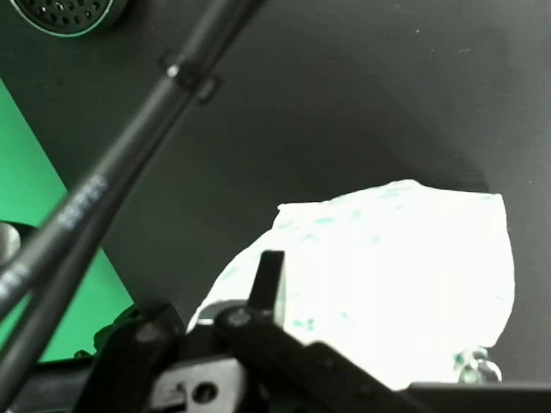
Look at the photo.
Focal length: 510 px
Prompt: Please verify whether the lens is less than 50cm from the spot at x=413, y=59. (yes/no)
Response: Yes

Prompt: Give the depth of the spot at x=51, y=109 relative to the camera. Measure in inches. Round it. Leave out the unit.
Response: 16

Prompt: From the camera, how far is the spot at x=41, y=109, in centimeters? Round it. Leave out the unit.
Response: 42

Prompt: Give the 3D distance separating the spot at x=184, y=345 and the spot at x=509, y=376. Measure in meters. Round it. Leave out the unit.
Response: 0.32

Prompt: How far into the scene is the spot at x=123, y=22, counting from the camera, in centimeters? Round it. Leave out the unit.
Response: 37

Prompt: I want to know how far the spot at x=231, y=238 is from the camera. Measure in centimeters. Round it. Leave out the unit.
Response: 40

